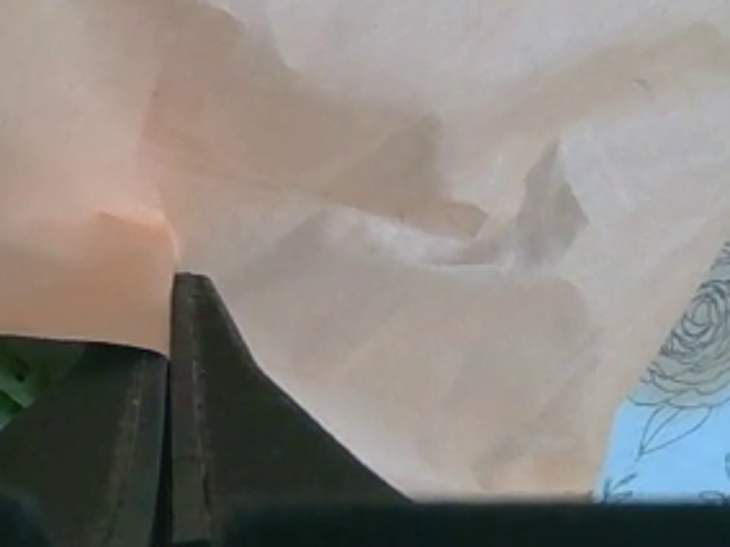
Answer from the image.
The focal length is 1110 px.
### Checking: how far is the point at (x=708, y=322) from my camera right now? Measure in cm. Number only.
20.6

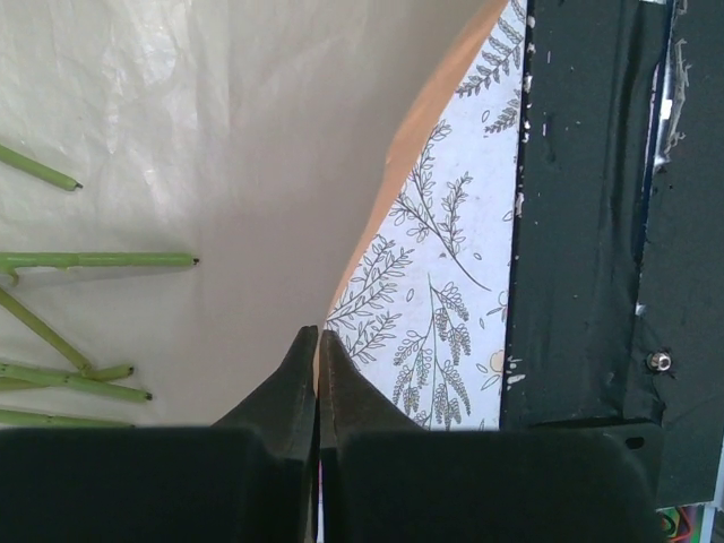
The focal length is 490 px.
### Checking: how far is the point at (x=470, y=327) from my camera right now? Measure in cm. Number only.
21.8

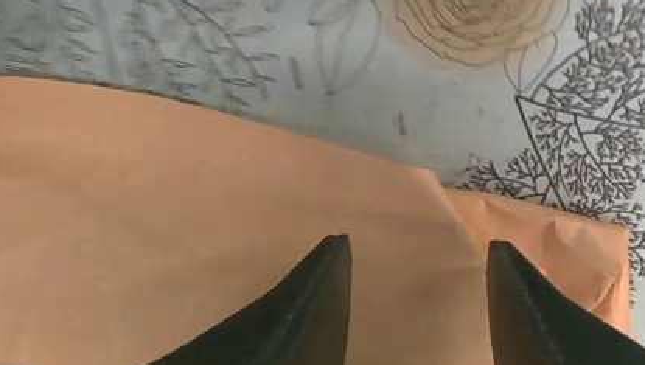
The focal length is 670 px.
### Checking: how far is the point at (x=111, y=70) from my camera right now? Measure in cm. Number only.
18.0

